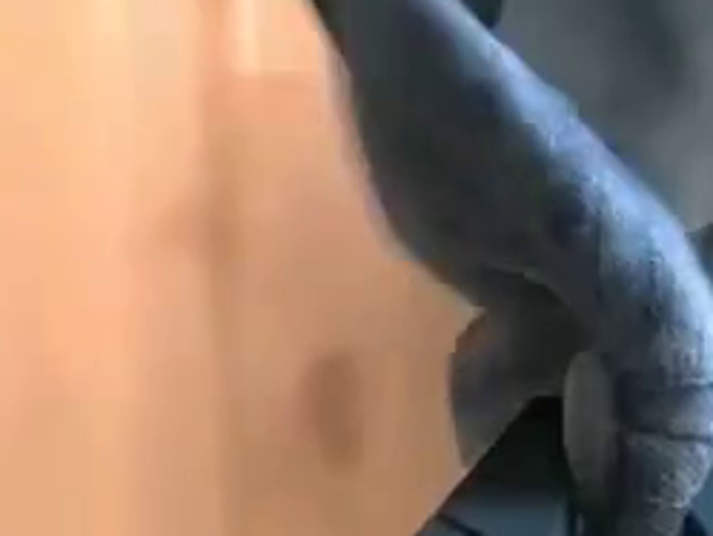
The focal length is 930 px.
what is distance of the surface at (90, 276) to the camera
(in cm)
29.7
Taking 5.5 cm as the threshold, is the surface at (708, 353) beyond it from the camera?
yes
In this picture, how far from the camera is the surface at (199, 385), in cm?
28.4
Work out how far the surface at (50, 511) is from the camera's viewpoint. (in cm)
27.9
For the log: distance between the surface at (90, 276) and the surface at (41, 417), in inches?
1.7
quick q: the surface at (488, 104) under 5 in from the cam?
yes
